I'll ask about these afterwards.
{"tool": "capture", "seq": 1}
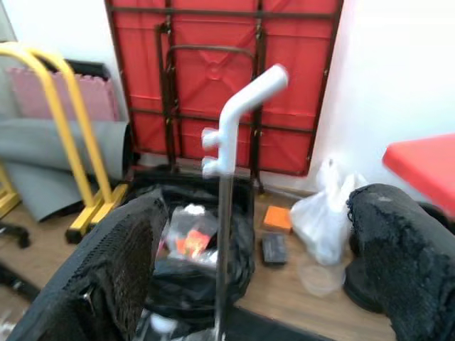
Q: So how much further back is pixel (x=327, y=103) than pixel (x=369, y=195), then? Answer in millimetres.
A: Roughly 1074 millimeters
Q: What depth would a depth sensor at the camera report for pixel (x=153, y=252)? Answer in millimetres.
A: Roughly 88 millimeters
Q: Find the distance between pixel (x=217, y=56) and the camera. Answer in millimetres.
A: Roughly 1112 millimeters
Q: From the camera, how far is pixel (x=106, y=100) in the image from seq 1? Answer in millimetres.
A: Roughly 1347 millimeters
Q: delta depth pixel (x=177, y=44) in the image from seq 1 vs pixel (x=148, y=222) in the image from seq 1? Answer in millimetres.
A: Roughly 1046 millimeters
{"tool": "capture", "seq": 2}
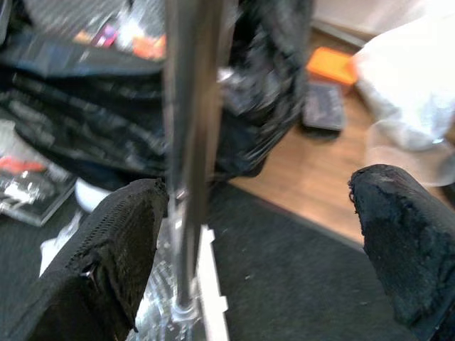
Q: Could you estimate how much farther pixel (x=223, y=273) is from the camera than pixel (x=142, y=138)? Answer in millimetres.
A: Roughly 106 millimeters
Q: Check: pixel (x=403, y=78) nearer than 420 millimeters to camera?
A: No
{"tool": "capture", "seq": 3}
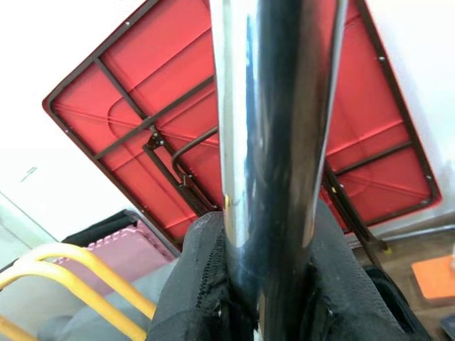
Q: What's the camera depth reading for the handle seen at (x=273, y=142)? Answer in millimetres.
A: Roughly 57 millimeters
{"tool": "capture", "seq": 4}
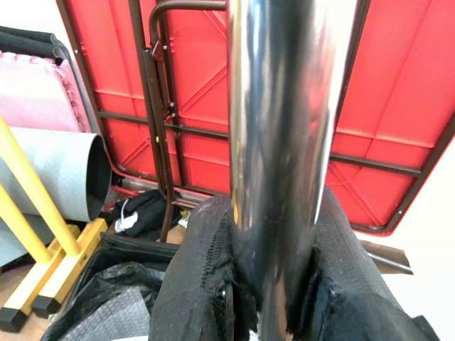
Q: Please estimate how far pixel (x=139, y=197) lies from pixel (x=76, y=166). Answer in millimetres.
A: Roughly 284 millimeters
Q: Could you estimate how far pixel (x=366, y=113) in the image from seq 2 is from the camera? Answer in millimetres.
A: Roughly 798 millimeters
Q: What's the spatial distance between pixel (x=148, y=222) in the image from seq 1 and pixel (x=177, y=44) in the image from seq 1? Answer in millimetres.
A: Roughly 1171 millimeters
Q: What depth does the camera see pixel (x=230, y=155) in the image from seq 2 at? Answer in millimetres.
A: Roughly 345 millimeters
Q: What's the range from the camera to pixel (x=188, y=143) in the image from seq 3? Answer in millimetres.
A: Roughly 835 millimeters
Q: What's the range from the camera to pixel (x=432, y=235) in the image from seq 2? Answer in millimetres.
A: Roughly 62 millimeters
